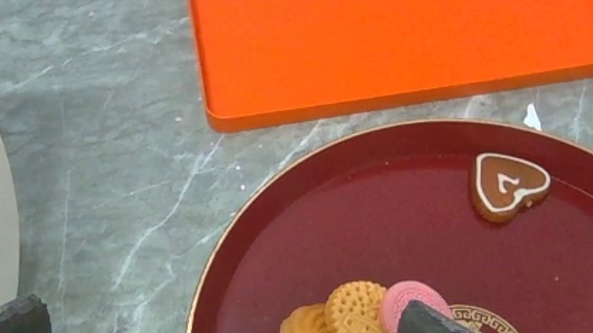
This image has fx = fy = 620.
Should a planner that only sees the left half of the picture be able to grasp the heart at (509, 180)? No
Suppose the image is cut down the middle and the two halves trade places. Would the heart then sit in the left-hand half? Yes
